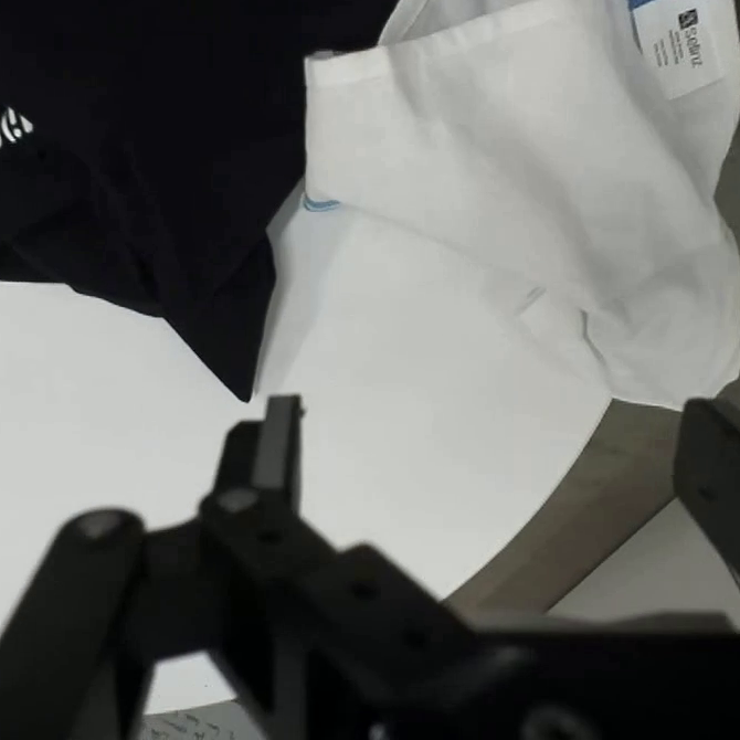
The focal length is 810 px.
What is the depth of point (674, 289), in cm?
45.0
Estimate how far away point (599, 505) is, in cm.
147.4
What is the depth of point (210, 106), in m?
0.378
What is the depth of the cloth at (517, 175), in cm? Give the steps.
Actual size ≈ 22.3 cm
Opposite edges: (306, 174), (717, 176)
Apparent size = √((717 − 306)² + (176 − 174)²) = 411 px
Depth = focal length × actual size / apparent size = 810 × 22.3 / 411 = 43.9 cm
